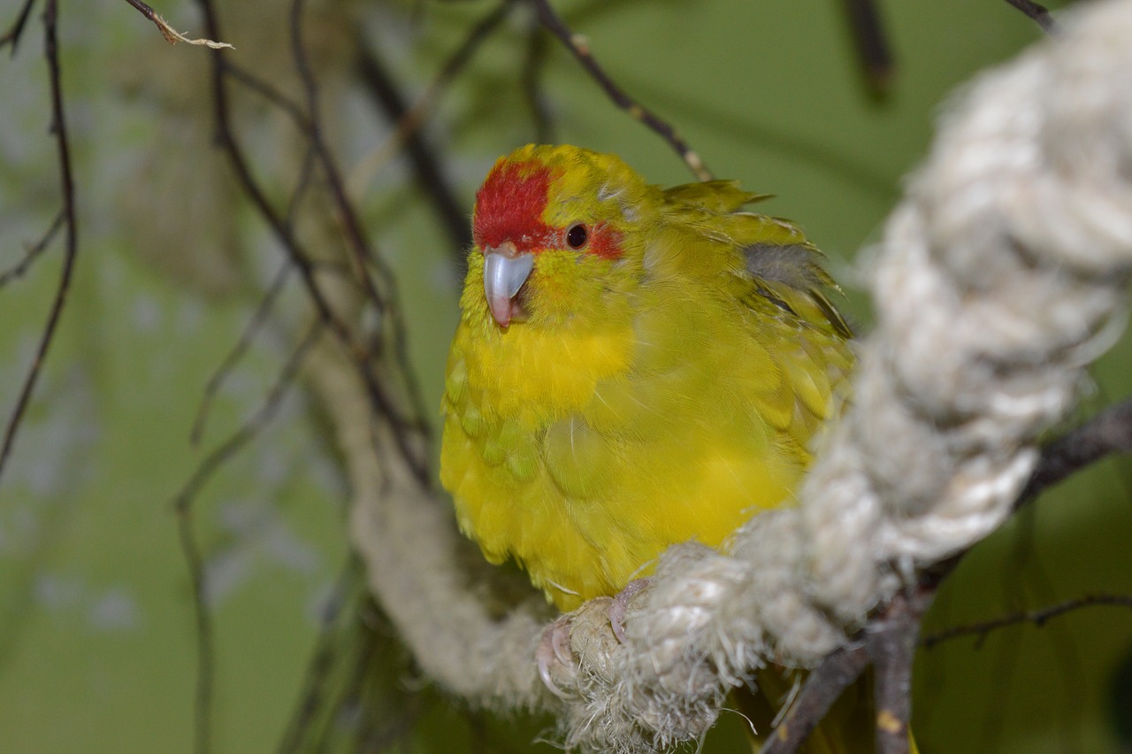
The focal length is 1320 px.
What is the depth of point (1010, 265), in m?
0.20
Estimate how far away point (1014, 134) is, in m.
0.20
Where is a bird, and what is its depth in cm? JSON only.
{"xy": [631, 367], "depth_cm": 34.9}
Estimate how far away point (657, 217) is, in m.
0.38
